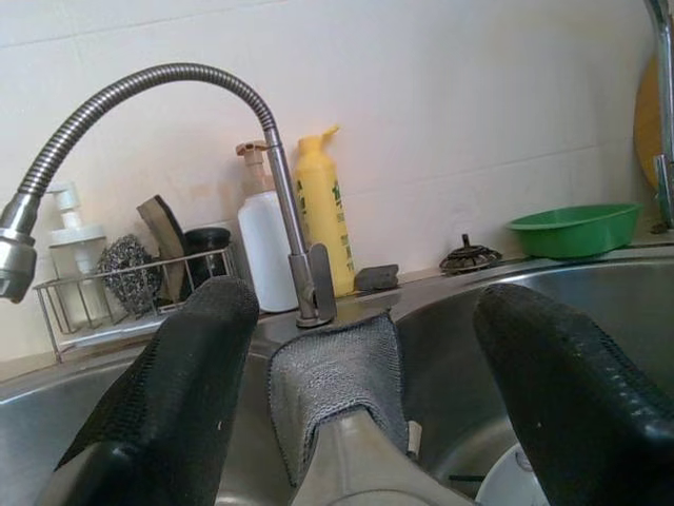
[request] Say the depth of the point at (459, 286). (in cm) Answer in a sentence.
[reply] The point at (459, 286) appears at a camera distance of 49.6cm.
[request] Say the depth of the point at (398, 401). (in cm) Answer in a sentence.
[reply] The point at (398, 401) appears at a camera distance of 36.8cm.
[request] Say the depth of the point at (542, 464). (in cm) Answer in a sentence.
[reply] The point at (542, 464) appears at a camera distance of 7.6cm.
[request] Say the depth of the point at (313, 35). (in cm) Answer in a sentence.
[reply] The point at (313, 35) appears at a camera distance of 53.3cm.
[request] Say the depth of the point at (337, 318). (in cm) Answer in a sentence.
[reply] The point at (337, 318) appears at a camera distance of 43.5cm.
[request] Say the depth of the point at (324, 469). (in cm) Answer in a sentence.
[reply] The point at (324, 469) appears at a camera distance of 22.0cm.
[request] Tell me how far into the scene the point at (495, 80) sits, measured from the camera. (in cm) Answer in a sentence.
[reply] From where the picture was taken, the point at (495, 80) is about 57.0cm away.
